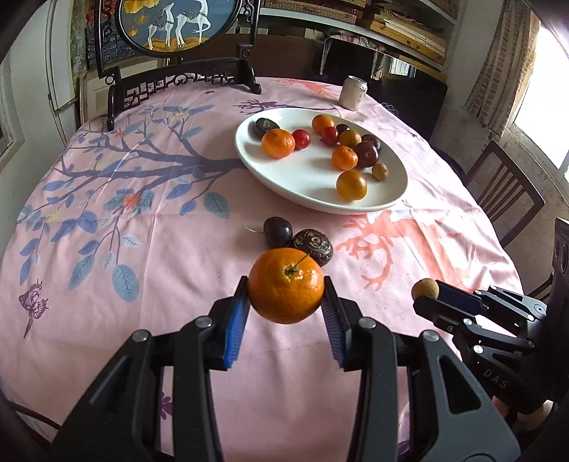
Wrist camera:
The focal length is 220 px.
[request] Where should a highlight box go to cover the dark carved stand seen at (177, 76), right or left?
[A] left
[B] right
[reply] A
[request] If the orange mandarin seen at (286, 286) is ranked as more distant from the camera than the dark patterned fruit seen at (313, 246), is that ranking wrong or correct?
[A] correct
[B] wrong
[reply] B
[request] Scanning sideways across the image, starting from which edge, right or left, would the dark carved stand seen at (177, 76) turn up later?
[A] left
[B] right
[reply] B
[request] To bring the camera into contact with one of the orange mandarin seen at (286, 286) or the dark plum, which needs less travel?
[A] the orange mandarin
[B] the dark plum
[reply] A
